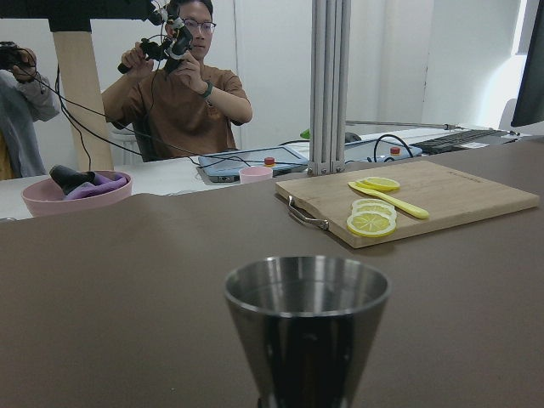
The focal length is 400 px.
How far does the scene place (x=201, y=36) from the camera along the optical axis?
1.590m

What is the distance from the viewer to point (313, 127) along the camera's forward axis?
0.727 metres

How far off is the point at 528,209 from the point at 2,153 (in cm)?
150.6

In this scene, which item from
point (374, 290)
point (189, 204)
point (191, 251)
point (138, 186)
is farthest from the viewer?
point (138, 186)

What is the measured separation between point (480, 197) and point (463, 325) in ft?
1.004

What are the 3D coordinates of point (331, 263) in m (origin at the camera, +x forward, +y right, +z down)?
(0.201, 0.030, 0.029)

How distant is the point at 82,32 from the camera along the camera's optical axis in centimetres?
104.6

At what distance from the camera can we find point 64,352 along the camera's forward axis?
1.047 feet

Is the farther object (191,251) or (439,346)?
(191,251)

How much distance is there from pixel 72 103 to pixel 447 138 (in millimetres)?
1231

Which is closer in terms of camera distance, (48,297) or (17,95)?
(48,297)

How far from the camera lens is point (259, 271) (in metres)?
0.195

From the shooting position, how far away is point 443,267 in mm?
432

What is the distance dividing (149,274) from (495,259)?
387 millimetres

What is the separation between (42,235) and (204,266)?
0.814ft

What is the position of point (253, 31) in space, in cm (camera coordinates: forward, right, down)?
(250.6, -11.9, -111.2)

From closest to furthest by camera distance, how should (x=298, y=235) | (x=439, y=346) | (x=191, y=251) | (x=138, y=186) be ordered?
(x=439, y=346)
(x=191, y=251)
(x=298, y=235)
(x=138, y=186)

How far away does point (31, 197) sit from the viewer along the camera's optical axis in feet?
2.436

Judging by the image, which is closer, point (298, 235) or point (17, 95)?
point (298, 235)

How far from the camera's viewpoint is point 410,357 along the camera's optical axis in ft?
1.003

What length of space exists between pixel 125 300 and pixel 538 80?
114.7 centimetres

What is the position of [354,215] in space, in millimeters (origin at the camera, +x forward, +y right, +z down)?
(505, 105, 12)

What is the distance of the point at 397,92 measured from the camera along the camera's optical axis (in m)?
2.611
